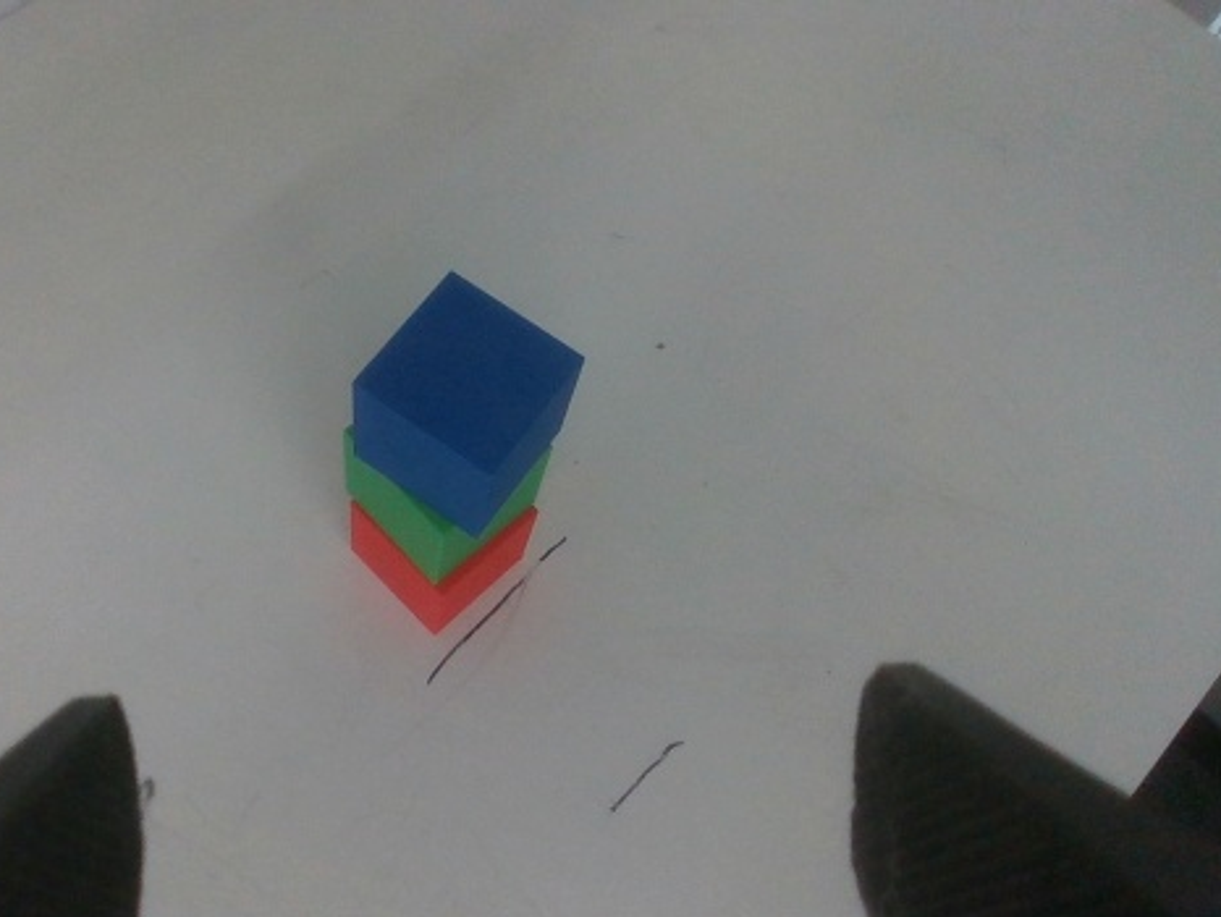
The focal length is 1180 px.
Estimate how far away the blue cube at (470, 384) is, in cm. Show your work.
True size ~ 6.4 cm
Edges: (402, 484), (520, 314)
Apparent size = sqrt((520 - 402)**2 + (484 - 314)**2) = 207 px
Distance from the camera = focal length * true size / apparent size = 1180 * 6.4 / 207 = 36.5 cm
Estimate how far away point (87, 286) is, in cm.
54.5
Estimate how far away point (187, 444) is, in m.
0.510
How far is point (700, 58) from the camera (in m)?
0.636
